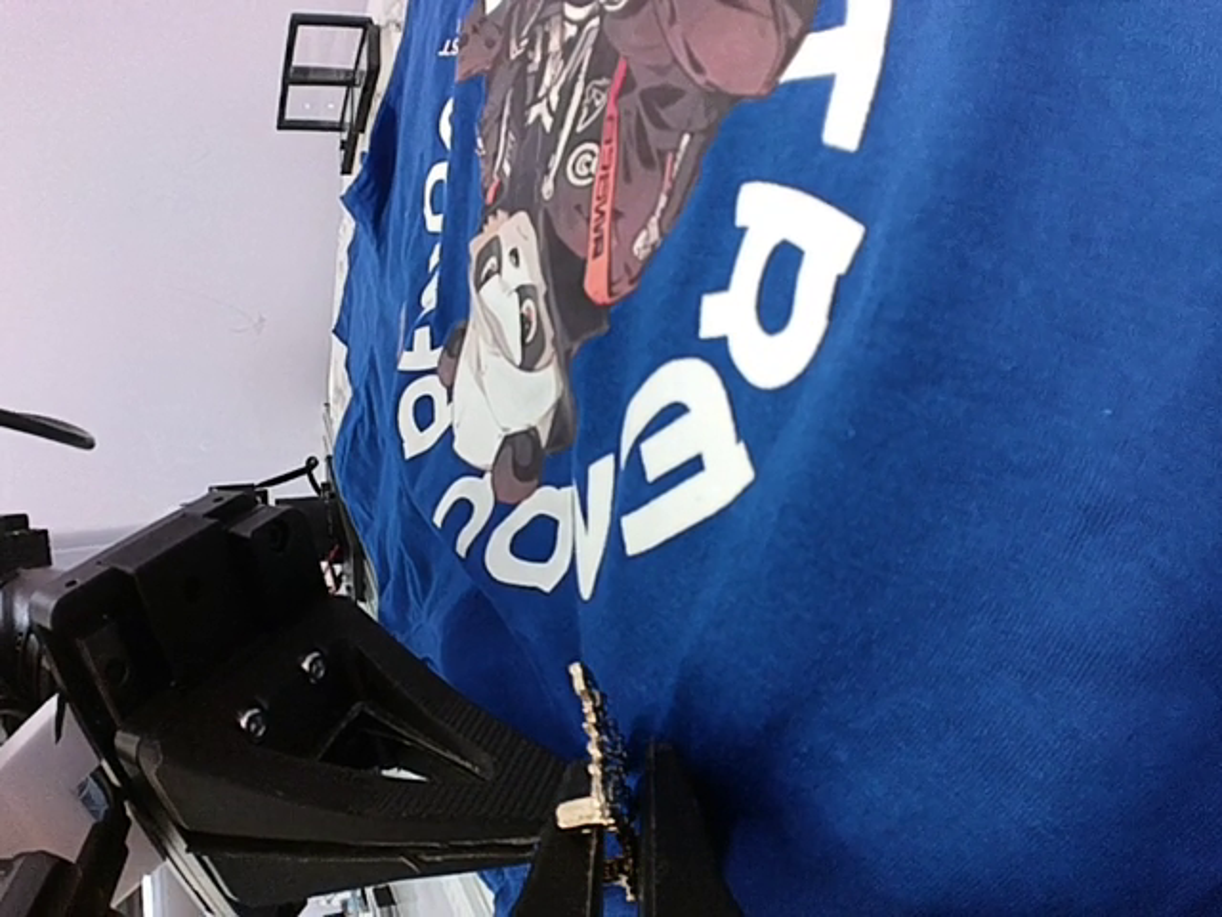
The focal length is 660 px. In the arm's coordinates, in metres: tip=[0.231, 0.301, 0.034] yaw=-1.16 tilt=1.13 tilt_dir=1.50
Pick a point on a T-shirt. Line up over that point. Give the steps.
T-shirt: at (783, 333)
Where the gripper would land: (697, 759)
Gap right in the image ≈ 0.014 m
Gap up in the image ≈ 0.069 m
Image right, in the arm's axes = (cos(yaw), sin(yaw)) = (cos(-1.16), sin(-1.16)) = (0.399, -0.917)
Image up, in the arm's axes = (-sin(yaw), cos(yaw)) = (0.917, 0.399)
Move = gap right × image right + gap up × image up = 0.014 × (0.399, -0.917) + 0.069 × (0.917, 0.399) = (0.069, 0.015) m
Goal = tip + move = (0.231, 0.301) + (0.069, 0.015) = (0.300, 0.316) m
Distance to move = √(0.069² + 0.015²) = 0.071 m
Already lined up (within 0.02 m)? 0.071 ≥ 0.02, so no
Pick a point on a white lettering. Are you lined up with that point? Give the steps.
White lettering: at (778, 214)
Where the gripper would land: (697, 759)
Gap right in the image ≈ 0.014 m
Gap up in the image ≈ 0.087 m
Image right, in the arm's axes = (cos(yaw), sin(yaw)) = (cos(-1.16), sin(-1.16)) = (0.399, -0.917)
Image up, in the arm's axes = (-sin(yaw), cos(yaw)) = (0.917, 0.399)
Move = gap right × image right + gap up × image up = 0.014 × (0.399, -0.917) + 0.087 × (0.917, 0.399) = (0.085, 0.022) m
Goal = tip + move = (0.231, 0.301) + (0.085, 0.022) = (0.316, 0.323) m
Distance to move = √(0.085² + 0.022²) = 0.088 m
Lined up (within 0.02 m)? 0.088 ≥ 0.02, so no
